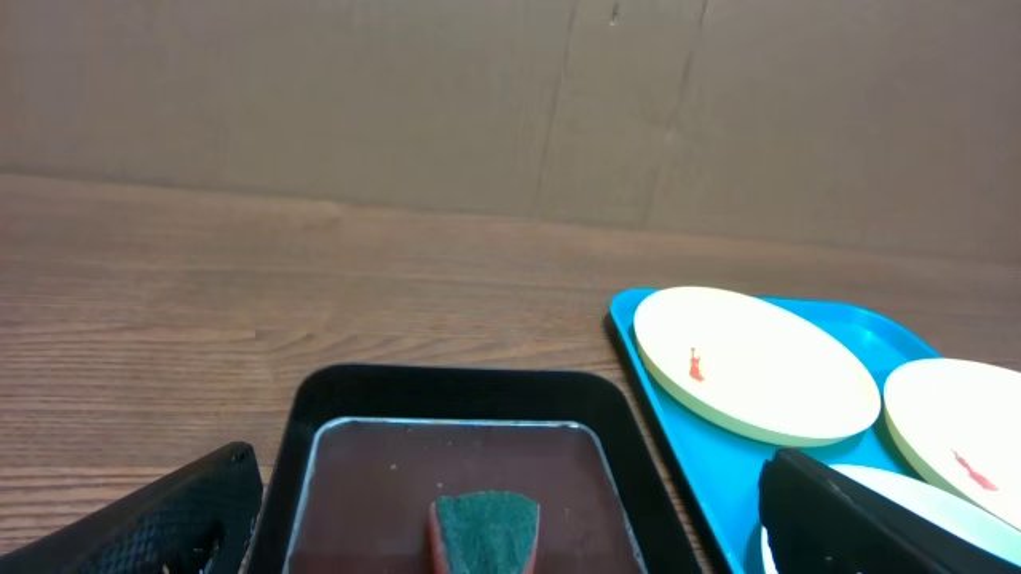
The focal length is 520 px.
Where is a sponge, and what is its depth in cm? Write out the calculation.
Pixel: (484, 523)
Edges: (429, 532), (538, 532)
Apparent span = 538 - 429 = 109 px
Real span ≈ 5.0 cm
Distance = focal length × real span / apparent span = 520 × 5.0 / 109 = 23.9 cm
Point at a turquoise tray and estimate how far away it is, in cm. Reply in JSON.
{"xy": [718, 459], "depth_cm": 33.1}
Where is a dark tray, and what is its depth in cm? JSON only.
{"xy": [406, 436], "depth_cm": 30.7}
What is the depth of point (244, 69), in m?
0.498
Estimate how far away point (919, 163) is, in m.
0.671
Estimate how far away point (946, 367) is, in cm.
42.3
